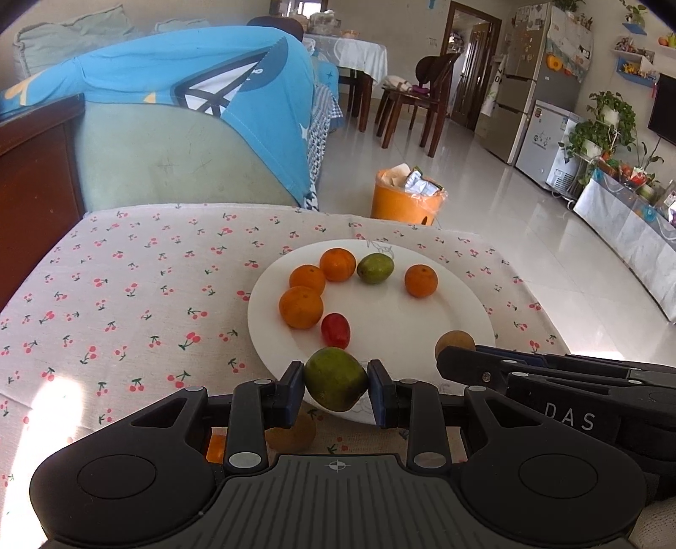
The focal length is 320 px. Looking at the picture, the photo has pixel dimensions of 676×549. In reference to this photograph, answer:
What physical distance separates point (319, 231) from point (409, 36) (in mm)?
4668

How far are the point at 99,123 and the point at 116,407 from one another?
0.346 meters

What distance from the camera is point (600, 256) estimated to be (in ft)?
4.606

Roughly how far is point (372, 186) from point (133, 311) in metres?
1.318

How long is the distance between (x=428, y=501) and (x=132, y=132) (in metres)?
0.428

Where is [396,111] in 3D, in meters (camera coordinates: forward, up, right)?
(1.900, 1.254, 0.401)

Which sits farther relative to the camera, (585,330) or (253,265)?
(585,330)

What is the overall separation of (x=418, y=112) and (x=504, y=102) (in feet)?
3.127

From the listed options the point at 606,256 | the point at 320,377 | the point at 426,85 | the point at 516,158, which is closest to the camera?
the point at 320,377

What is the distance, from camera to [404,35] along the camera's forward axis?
324.9 centimetres

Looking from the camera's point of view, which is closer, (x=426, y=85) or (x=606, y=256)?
(x=606, y=256)

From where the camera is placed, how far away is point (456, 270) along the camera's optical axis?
345 millimetres

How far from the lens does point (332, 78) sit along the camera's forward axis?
1.581 metres

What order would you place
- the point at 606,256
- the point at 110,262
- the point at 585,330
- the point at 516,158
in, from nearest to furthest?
the point at 110,262, the point at 585,330, the point at 606,256, the point at 516,158

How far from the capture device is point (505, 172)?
233.1 cm

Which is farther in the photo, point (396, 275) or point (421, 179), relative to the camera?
point (421, 179)

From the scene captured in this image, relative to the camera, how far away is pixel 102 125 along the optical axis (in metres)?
0.272

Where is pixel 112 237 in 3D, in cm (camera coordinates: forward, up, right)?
(29.5, 6.4, -26.5)

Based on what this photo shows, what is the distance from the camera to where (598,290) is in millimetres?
1097

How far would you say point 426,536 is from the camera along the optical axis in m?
0.040

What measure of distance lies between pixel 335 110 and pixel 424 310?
1748mm

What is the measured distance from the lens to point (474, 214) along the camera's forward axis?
1375mm

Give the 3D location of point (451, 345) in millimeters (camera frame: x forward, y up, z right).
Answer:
(174, -31, 65)
